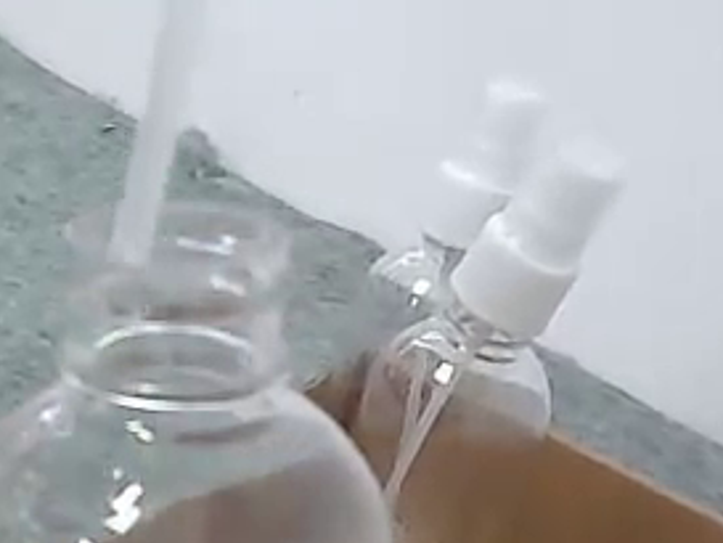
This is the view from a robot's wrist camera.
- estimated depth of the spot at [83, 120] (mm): 653
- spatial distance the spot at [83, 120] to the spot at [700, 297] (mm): 330
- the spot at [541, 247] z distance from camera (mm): 307
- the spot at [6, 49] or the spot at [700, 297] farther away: spot at [6, 49]
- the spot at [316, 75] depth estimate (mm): 663
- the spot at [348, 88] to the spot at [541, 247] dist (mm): 363
